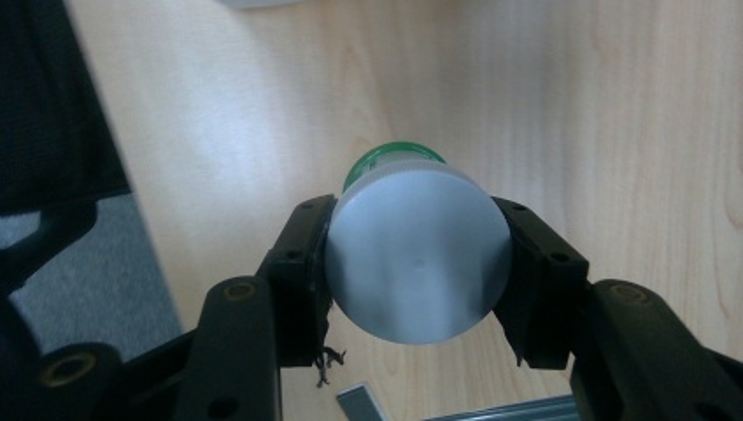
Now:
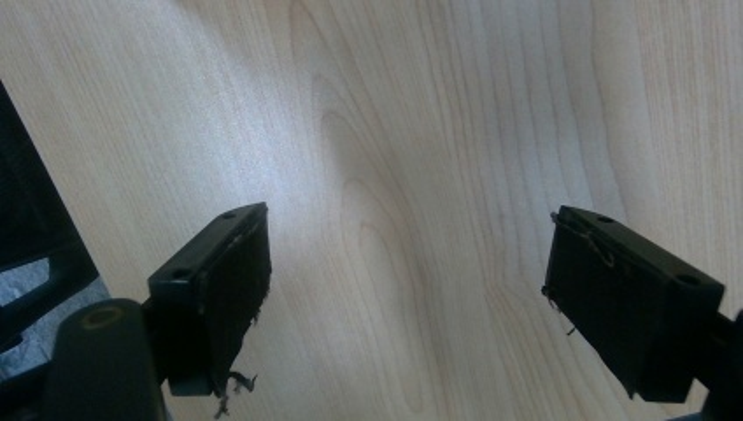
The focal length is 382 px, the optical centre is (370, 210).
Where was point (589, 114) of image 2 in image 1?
[552, 168]
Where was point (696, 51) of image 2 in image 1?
[630, 134]
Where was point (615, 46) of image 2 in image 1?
[578, 121]
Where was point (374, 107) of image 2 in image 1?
[396, 141]
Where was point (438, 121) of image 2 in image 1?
[443, 158]
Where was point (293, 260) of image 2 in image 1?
hidden
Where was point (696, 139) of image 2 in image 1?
[622, 195]
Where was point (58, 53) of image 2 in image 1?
[148, 62]
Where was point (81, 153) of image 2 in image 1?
[153, 144]
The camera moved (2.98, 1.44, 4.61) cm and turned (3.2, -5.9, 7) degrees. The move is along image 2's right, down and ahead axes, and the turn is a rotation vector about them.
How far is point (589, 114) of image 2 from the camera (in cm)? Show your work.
Match in image 1: (552, 168)
Lens distortion: small
Corrected for the turn = (552, 168) rotated by (-3.2, 5.9, -7) degrees = (596, 162)
Parallax in y = 162 − 114 = 48 px
Pixels from centre = 162 − 210 = -48 px
Depth = (focal length × move down − pixels from centre × move ahead) / parallax = (382 × 1.44 − (-48) × 4.61) / 48 = (550.08 − (-221.28)) / 48 = 771.36 / 48 = 16.1 cm
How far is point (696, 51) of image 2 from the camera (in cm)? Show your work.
Match in image 1: (630, 134)
Lens distortion: small
Corrected for the turn = (630, 134) rotated by (-3.2, 5.9, -7) degrees = (677, 115)
Parallax in y = 115 − 51 = 64 px
Pixels from centre = 115 − 210 = -95 px
Depth = (focal length × move down − pixels from centre × move ahead) / parallax = (382 × 1.44 − (-95) × 4.61) / 64 = (550.08 − (-437.95)) / 64 = 988.03 / 64 = 15.4 cm
